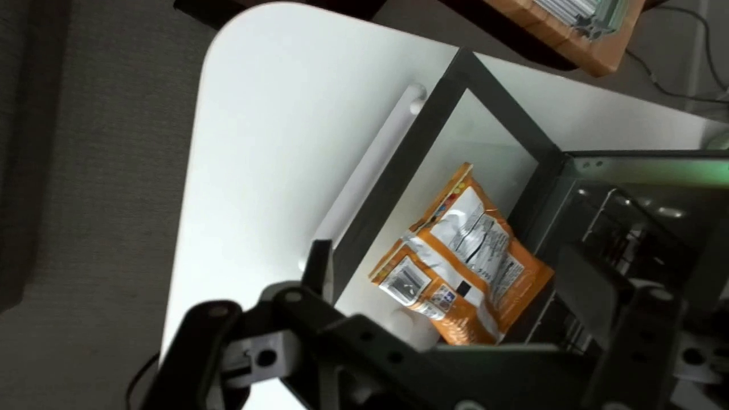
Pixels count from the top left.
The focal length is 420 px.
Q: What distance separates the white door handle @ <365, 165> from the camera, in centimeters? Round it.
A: about 38 centimeters
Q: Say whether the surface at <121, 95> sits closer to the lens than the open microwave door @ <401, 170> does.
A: no
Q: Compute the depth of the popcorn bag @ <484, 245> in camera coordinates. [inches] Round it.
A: about 14 inches
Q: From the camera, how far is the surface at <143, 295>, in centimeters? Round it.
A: about 104 centimeters
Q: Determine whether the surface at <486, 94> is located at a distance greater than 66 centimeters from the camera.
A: no
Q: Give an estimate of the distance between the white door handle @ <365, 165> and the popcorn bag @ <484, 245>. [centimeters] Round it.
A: about 13 centimeters
